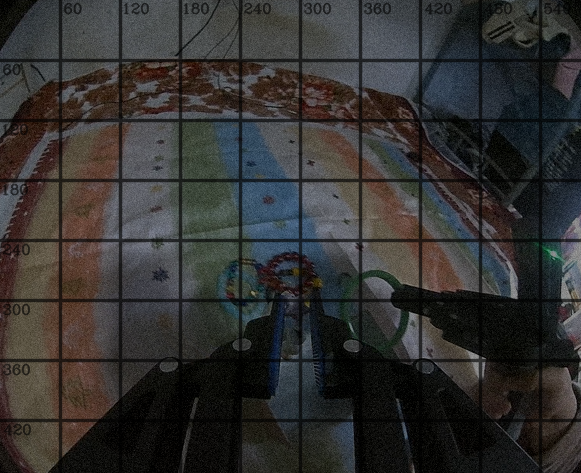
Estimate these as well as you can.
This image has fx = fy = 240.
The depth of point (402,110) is 103 centimetres.
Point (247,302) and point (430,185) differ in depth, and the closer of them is point (247,302).
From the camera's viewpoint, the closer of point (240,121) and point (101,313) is point (101,313).
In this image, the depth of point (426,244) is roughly 48 centimetres.
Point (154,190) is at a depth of 35 centimetres.
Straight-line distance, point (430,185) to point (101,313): 93 centimetres.
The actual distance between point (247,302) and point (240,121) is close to 51 centimetres.
